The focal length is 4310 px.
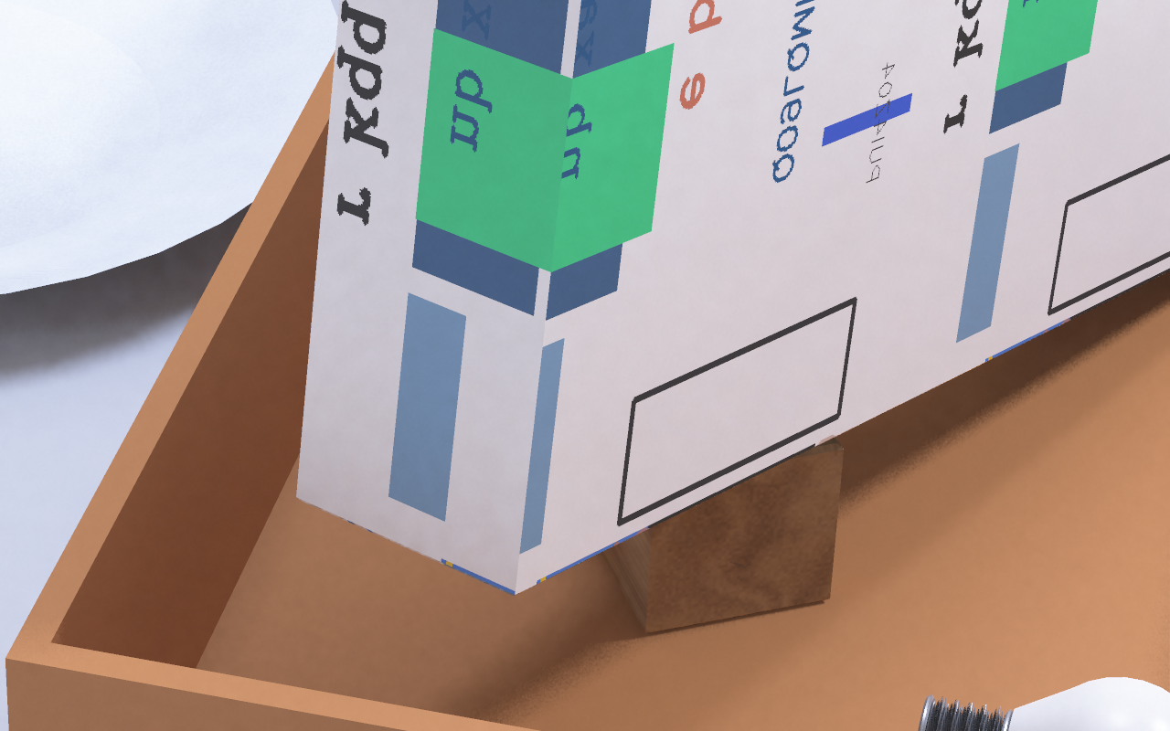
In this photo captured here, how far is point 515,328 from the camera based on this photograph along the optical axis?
76.2cm

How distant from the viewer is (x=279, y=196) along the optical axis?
0.881 meters

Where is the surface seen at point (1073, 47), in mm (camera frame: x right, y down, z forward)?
(100, -65, 885)

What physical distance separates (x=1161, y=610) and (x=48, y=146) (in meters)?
0.297

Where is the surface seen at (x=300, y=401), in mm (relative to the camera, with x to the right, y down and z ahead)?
(-61, 8, 923)

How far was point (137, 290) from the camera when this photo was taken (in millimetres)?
984

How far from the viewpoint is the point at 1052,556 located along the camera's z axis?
0.911 meters

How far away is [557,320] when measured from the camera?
0.760 metres

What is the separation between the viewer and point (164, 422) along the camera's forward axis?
0.816m

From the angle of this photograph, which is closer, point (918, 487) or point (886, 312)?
point (886, 312)

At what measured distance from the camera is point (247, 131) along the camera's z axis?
1.015m

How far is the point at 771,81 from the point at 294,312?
0.152 metres

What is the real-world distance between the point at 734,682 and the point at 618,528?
0.272 feet

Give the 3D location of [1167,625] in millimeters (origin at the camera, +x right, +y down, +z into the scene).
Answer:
(121, 54, 893)

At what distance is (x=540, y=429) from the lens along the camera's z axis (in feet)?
2.519

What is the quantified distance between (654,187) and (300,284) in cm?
15.2

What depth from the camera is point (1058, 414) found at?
3.127ft

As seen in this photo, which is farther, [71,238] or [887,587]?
[71,238]

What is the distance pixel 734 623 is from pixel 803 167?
11.9cm

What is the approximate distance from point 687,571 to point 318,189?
0.114 m
